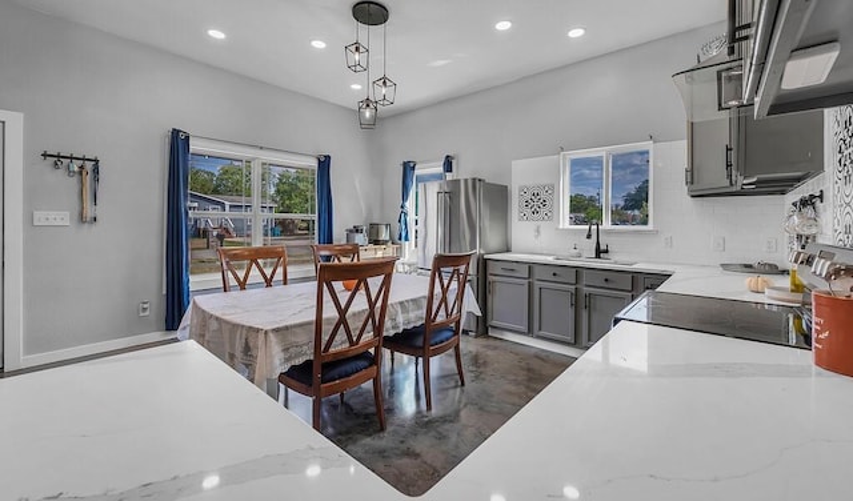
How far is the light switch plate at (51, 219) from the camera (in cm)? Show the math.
Opposite edges: (32, 218), (70, 219)
Actual size ≈ 33.1 cm
Size in the image = √((70 − 32)² + (219 − 218)²) = 38 px
Focal length ≈ 380 px
Distance = focal length × actual size ÷ size in the image = 380 × 33.1 ÷ 38 = 331.0 cm
